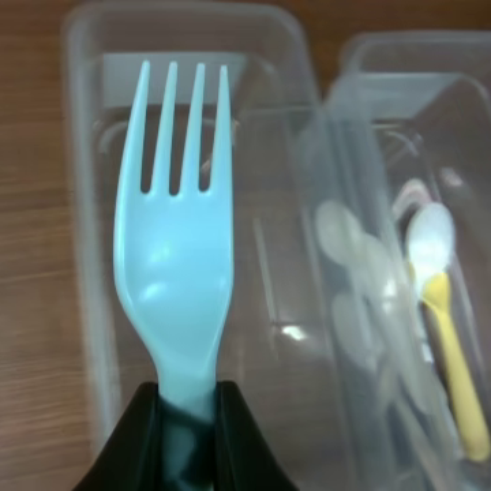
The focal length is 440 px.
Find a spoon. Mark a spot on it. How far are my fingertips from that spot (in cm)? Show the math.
Where the fingertips would meet: pixel (187, 403), depth: about 9.5 cm
Spoon: pixel (431, 225), depth: about 33.5 cm
Ahead = object depth - fingertip depth = 33.5 - 9.5 = 24.0 cm
Right of the fingertips: about 18.4 cm
Down from the fingertips: about -5.0 cm
Straight-line distance = sqrt(ahead^2 + right^2 + down^2) = sqrt(24.0^2 + 18.4^2 + (-5.0)^2) = 30.7 cm
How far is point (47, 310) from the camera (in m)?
0.286
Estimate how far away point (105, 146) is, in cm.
31.9
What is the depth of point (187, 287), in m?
0.093
